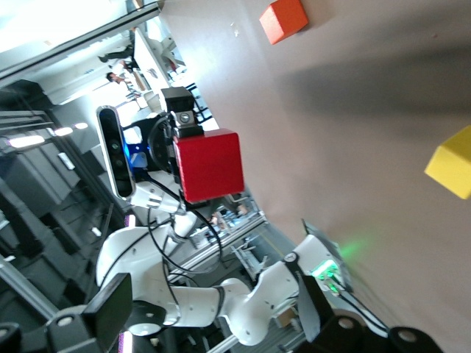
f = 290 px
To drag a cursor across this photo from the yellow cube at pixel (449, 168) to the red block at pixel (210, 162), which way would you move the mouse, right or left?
Left
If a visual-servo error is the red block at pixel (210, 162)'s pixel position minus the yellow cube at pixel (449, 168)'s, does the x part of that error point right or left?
Left
